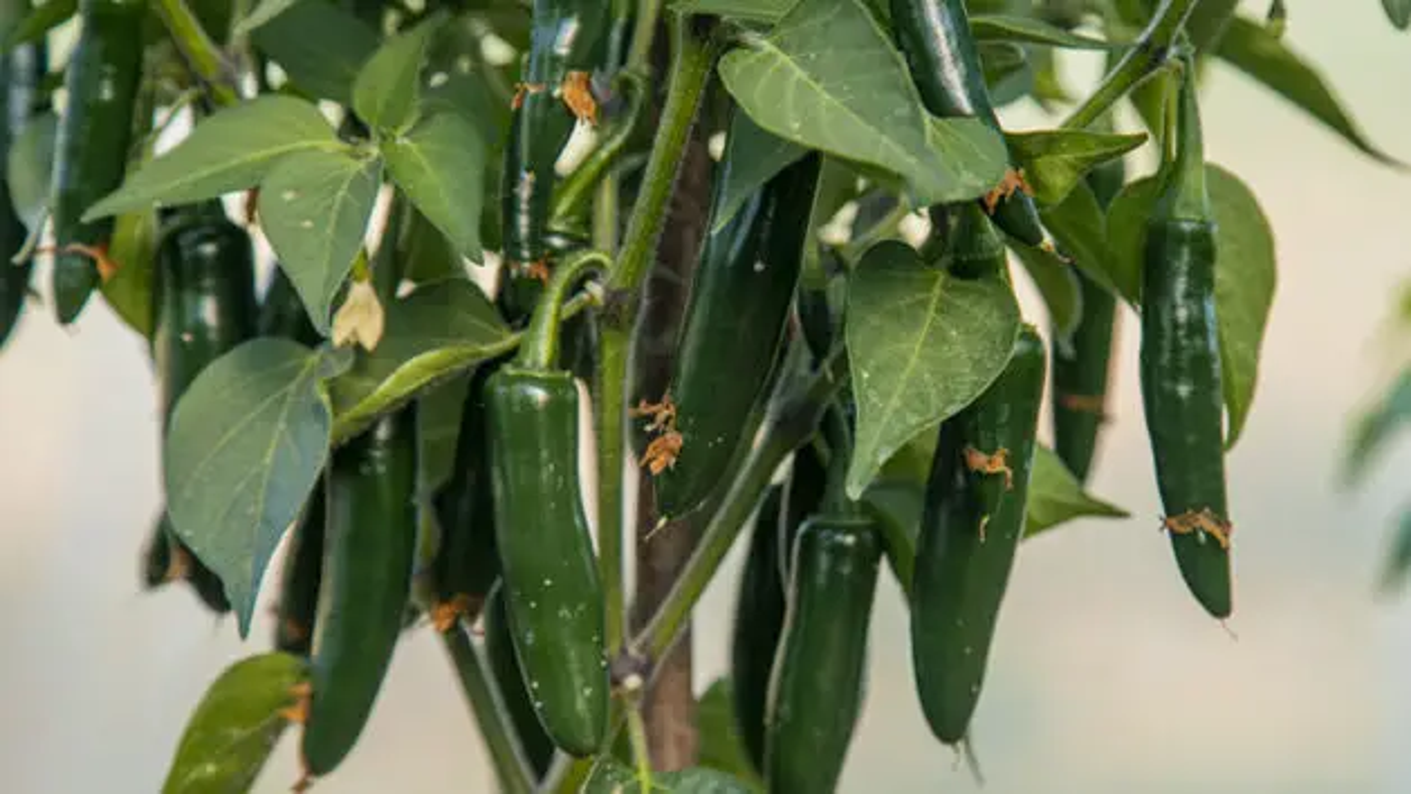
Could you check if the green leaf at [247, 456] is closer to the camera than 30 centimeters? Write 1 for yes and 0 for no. 0
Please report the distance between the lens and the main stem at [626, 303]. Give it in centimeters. Approximately 58.6 centimeters
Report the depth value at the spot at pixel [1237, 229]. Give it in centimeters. Approximately 64.8 centimeters
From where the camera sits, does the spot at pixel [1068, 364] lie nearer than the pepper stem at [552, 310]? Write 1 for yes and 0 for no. 0
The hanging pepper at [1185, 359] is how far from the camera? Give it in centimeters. Approximately 58.1 centimeters
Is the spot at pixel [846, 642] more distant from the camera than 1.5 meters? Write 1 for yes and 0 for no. 0
